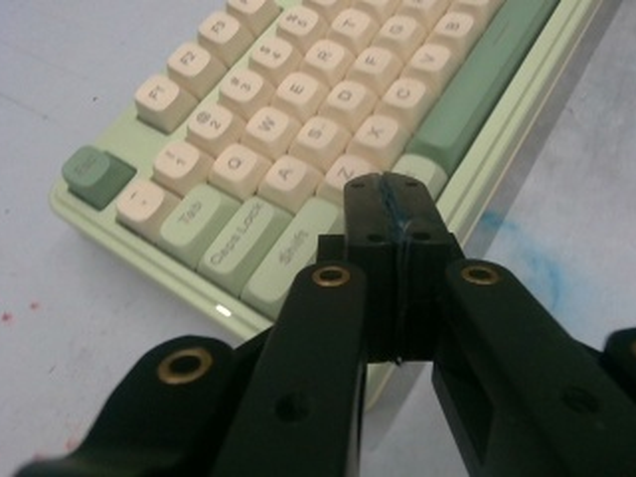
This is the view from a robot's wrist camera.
estimated depth of pixel (207, 185) - 6.0 inches
closer one (pixel (589, 34), pixel (20, 44)) - pixel (589, 34)
pixel (408, 185) range from camera - 4.3 inches
pixel (283, 279) to pixel (521, 219) dist - 3.5 inches
estimated depth of pixel (181, 259) - 5.7 inches
pixel (521, 219) depth - 5.9 inches
camera depth of pixel (283, 279) - 5.1 inches
